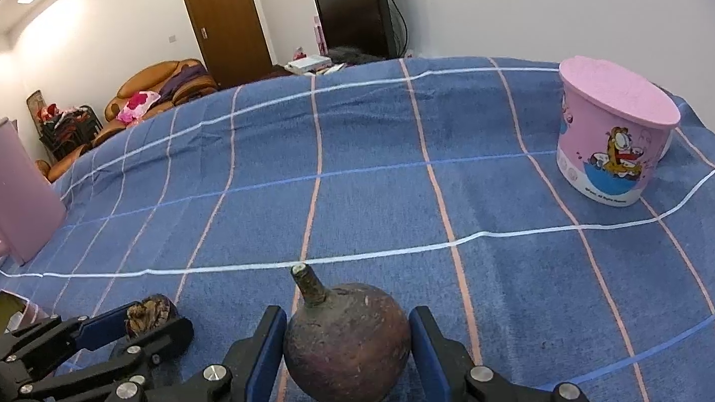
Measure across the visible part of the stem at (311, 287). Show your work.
Physical size: about 1.6 cm
Endpoints: (299, 263), (320, 304)
Size in the image = sqrt((320 - 299)^2 + (304 - 263)^2) = 46 px
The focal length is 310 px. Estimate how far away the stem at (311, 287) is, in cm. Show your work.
Depth = focal length * physical size / size in the image = 310 * 1.6 / 46 = 10.8 cm
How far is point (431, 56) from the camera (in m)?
1.24
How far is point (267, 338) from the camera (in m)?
0.09
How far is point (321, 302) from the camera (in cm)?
10.4
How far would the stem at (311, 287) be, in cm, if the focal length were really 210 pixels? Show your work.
Depth = focal length * physical size / size in the image = 210 * 1.6 / 46 = 7.3 cm
